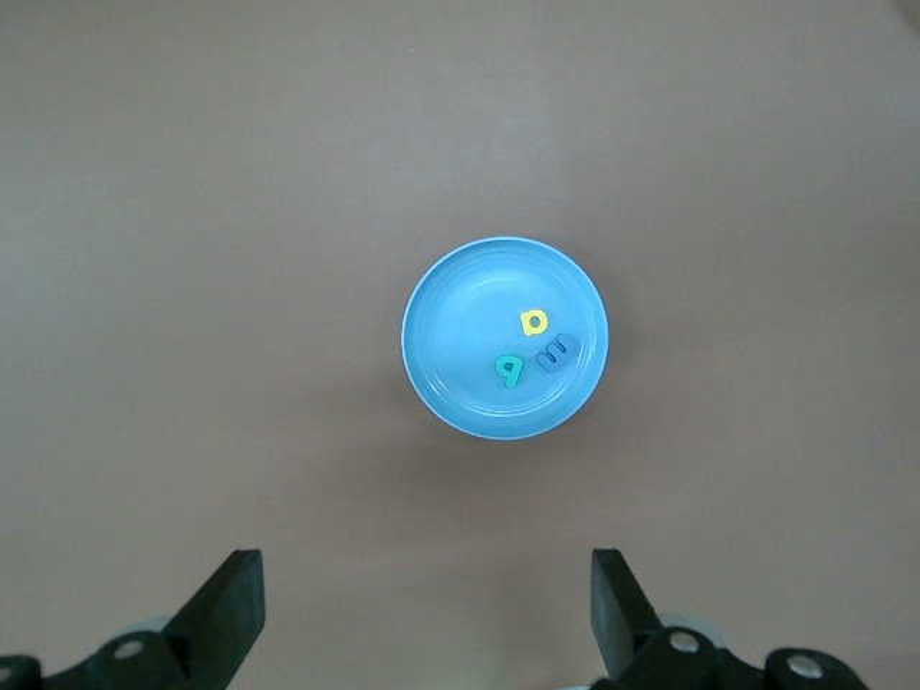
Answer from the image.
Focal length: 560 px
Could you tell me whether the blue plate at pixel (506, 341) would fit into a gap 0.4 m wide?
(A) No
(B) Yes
B
